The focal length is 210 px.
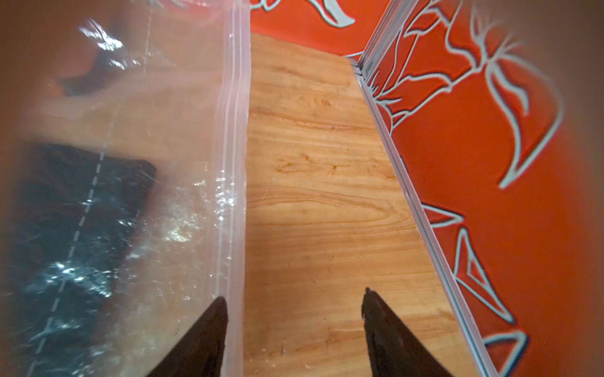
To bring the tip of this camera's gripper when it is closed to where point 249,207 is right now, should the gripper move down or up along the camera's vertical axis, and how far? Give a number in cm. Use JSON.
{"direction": "up", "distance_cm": 2.9}

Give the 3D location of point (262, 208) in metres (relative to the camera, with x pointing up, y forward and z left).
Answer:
(-0.023, 0.219, 0.035)

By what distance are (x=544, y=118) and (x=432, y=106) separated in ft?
0.451

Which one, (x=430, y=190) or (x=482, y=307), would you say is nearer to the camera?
(x=482, y=307)

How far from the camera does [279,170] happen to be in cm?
24.9

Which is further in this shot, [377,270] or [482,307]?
[482,307]

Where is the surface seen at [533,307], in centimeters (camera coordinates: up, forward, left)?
(-12.6, 23.2, -26.1)

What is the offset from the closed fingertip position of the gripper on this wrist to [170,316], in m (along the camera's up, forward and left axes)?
(-0.039, 0.058, 0.091)

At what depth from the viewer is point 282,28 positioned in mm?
432

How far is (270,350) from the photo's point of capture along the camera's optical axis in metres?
0.162

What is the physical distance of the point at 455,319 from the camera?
227 mm

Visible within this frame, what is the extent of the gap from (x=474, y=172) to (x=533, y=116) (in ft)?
0.259

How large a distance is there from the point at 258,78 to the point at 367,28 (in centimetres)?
29.5

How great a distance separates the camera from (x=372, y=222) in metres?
0.257

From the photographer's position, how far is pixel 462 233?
0.978ft

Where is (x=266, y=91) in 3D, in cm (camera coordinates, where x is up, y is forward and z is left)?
(13.0, 31.6, 4.4)

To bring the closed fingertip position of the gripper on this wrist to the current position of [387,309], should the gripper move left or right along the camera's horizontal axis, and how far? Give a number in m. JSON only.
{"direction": "right", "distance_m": 0.034}

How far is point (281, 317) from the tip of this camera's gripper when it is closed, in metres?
0.096

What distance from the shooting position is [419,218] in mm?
321

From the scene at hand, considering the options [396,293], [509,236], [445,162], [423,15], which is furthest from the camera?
[423,15]

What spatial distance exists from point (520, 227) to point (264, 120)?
1.083ft

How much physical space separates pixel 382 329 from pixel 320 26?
510 mm

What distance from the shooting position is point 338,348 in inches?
6.98

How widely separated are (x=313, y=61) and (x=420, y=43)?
0.190 meters

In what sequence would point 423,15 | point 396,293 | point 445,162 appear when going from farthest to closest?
point 423,15
point 445,162
point 396,293

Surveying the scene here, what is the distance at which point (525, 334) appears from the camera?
0.773ft

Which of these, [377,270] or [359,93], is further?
[359,93]
